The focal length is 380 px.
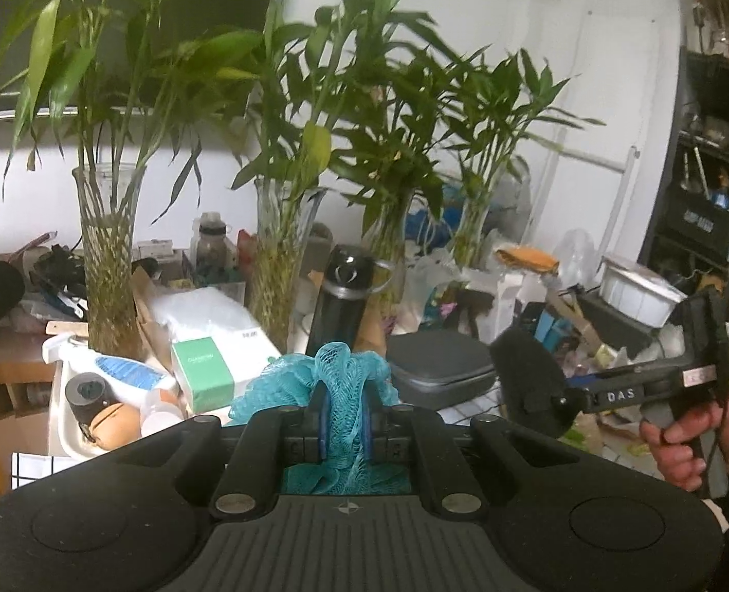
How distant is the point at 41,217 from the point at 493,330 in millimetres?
1137

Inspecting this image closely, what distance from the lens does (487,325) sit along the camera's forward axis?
77.1 centimetres

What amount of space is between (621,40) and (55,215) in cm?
197.5

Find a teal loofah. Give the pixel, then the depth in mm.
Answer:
(346, 376), 127 mm

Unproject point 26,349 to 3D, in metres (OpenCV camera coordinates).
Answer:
(-0.646, 0.100, 0.512)

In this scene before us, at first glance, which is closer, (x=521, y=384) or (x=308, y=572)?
(x=308, y=572)

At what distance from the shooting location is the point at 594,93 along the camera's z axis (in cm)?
111.3

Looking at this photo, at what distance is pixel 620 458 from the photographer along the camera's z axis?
1.816 feet

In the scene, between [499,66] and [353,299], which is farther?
[499,66]

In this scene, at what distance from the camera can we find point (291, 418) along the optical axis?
95 millimetres

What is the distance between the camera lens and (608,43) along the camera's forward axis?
101.2cm

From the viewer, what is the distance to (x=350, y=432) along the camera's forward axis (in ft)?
0.367

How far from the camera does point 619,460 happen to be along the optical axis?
1.807 feet

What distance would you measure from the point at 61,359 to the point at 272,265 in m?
0.373

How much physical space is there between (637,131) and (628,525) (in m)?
1.481

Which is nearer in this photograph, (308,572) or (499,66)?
(308,572)

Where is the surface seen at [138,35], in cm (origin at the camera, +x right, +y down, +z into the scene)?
(-25.2, -30.1, 30.2)

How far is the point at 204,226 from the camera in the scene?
0.838 meters
